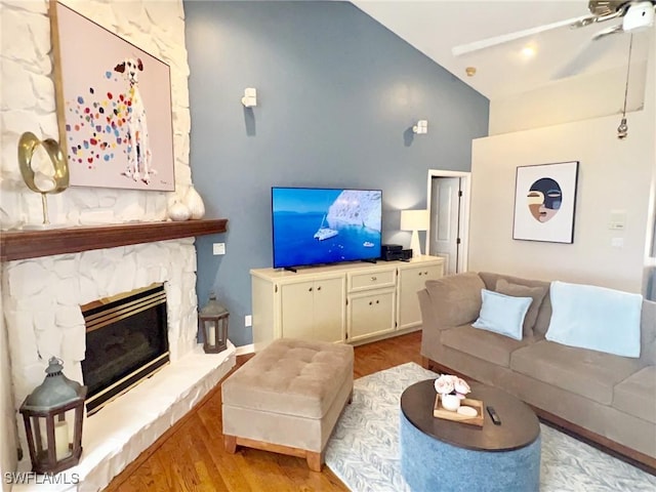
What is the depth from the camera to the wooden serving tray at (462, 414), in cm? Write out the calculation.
Opposite edges: (433, 405), (484, 413)
Real size across the view ≈ 25.4 cm
Size in pixels = √((484 - 433)² + (413 - 405)²) = 52 px
Focal length ≈ 370 px
Distance from the camera = focal length × real size / size in pixels = 370 × 25.4 / 52 = 180.7 cm
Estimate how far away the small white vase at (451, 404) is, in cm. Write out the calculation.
Opposite edges: (440, 400), (461, 400)
Real size across the view ≈ 10.4 cm
Size in pixels = 461 - 440 = 21 px
Distance from the camera = focal length × real size / size in pixels = 370 × 10.4 / 21 = 183.2 cm
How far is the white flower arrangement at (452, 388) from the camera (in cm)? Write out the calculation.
Opposite edges: (434, 383), (470, 389)
Real size across the view ≈ 19.2 cm
Size in pixels = √((470 - 434)² + (389 - 383)²) = 36 px
Distance from the camera = focal length × real size / size in pixels = 370 × 19.2 / 36 = 197.3 cm
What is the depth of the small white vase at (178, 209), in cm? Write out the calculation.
Opposite edges: (167, 212), (189, 212)
Real size across the view ≈ 17.3 cm
Size in pixels = 189 - 167 = 22 px
Distance from the camera = focal length × real size / size in pixels = 370 × 17.3 / 22 = 291.0 cm
